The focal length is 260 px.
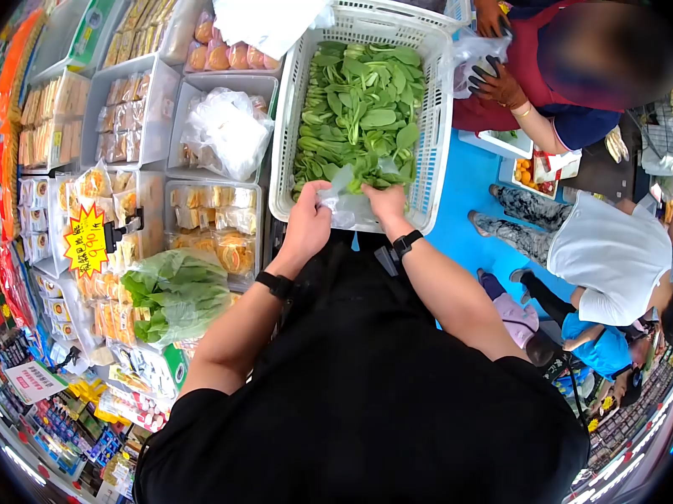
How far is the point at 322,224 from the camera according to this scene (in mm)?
435

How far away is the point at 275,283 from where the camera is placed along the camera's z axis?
1.369 feet

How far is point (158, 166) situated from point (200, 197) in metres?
0.164

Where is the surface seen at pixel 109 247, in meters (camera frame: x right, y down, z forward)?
(-0.459, -0.004, 0.373)

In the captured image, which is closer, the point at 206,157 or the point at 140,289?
the point at 140,289

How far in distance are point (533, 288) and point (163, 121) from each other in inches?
98.59

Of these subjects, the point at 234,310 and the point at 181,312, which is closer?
the point at 234,310

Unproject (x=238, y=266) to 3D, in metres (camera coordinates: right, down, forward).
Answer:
(-0.275, 0.043, 0.693)

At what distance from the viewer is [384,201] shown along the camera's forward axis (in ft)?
1.799

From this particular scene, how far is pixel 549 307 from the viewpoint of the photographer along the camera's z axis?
151.1 cm

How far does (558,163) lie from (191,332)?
6.782ft

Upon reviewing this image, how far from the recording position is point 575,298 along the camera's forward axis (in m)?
0.675

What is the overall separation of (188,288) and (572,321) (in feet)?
6.417

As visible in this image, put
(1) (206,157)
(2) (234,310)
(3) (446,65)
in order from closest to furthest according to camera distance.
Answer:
1. (2) (234,310)
2. (3) (446,65)
3. (1) (206,157)

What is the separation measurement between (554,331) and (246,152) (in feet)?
6.439

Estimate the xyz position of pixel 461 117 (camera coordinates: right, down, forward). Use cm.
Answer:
(48.3, -51.2, 81.2)

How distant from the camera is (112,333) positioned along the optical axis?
1.918ft

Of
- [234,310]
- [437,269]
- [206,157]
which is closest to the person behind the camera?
[234,310]

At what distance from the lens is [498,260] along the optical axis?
1669 mm

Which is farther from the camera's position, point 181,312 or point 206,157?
point 206,157

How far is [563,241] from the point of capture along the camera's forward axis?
0.779 m

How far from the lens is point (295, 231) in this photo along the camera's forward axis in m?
0.438

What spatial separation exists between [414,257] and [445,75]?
48.3 cm
